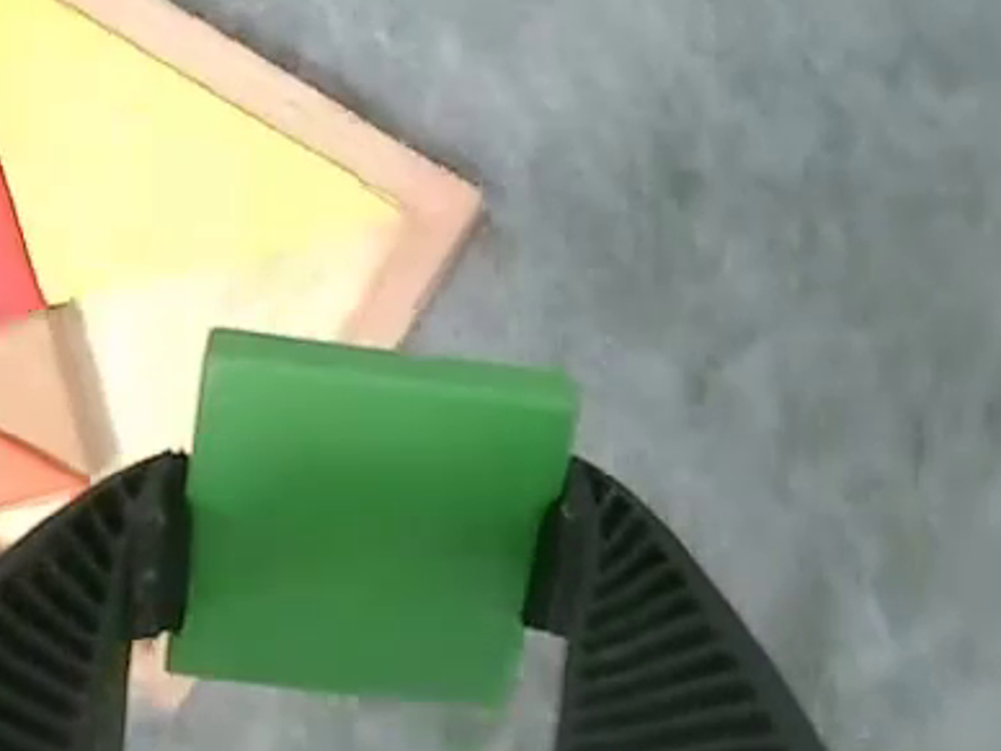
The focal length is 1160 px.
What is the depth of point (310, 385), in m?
0.12
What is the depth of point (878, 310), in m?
0.24
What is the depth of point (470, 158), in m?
0.23
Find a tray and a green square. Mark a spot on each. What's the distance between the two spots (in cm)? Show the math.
Tray: pixel (445, 220), depth ~ 22.9 cm
Green square: pixel (367, 522), depth ~ 12.9 cm
Gap in the image plane ~ 4.5 cm
Depth gap = 22.9 - 12.9 = 10.0 cm
Distance = sqrt(gap in the image plane**2 + depth gap**2) = sqrt(4.5**2 + 10.0**2) = 11.0 cm
